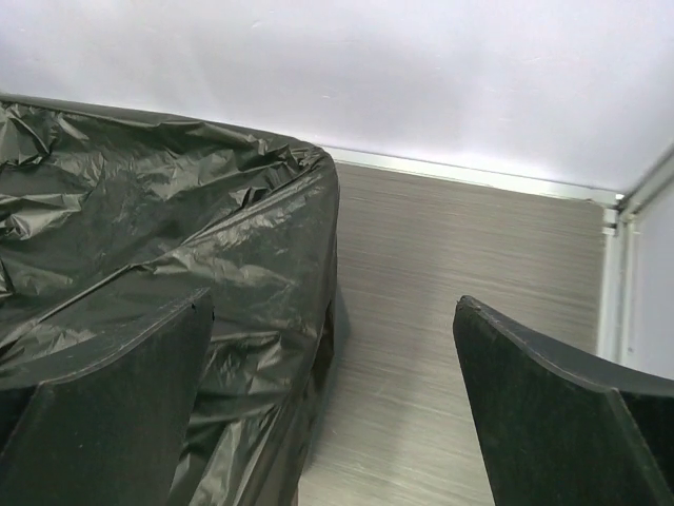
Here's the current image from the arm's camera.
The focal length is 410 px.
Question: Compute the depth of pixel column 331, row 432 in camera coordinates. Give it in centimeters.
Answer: 51.2 cm

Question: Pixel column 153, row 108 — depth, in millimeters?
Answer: 738 mm

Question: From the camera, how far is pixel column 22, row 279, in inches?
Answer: 11.3 in

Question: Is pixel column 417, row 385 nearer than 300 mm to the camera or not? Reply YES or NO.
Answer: NO

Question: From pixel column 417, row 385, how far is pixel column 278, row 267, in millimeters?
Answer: 354 mm

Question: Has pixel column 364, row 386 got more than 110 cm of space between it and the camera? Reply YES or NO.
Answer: NO

